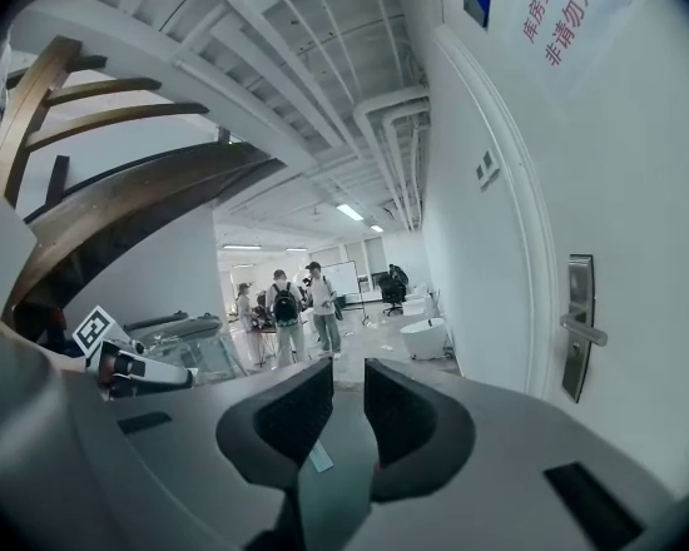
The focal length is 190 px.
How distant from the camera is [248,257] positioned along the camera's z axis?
426.4 centimetres

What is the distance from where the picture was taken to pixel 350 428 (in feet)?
4.481

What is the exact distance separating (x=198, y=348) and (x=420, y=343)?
263.7 centimetres

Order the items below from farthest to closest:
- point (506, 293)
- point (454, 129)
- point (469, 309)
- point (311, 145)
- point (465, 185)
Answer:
point (311, 145), point (469, 309), point (465, 185), point (454, 129), point (506, 293)

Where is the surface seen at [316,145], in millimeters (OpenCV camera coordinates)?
(-289, -1304, 1660)

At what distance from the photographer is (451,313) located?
2.439 metres

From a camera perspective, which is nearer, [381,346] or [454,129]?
[454,129]

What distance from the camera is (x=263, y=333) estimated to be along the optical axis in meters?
3.332

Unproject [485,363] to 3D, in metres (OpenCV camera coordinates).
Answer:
(0.901, 0.581, 0.999)

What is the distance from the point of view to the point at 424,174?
224.0 cm

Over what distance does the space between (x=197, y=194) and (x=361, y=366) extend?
314.2 cm

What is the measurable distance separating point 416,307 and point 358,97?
3.685 m

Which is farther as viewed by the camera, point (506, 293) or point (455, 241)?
point (455, 241)

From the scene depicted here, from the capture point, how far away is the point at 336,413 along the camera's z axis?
1.584 meters

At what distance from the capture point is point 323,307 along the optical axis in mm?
3257

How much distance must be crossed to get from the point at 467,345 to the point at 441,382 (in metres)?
1.924

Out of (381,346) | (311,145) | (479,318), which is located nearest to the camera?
(479,318)

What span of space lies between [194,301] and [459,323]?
303.9 centimetres

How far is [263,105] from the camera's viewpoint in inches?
42.50

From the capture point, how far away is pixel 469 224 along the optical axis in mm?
1005

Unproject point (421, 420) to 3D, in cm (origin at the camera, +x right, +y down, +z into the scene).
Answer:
(2.8, 5.4, 5.9)

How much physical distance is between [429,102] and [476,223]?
3.085 ft

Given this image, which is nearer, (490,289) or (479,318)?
(490,289)
